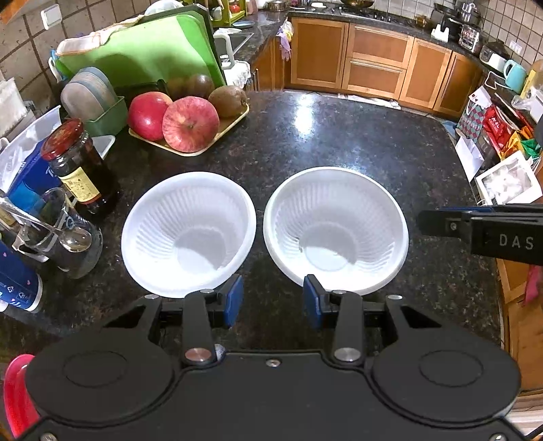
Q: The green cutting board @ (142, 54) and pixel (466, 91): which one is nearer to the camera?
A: the green cutting board @ (142, 54)
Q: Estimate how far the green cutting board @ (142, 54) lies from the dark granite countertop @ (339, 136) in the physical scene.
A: 0.380 meters
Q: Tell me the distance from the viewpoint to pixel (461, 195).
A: 0.276 meters
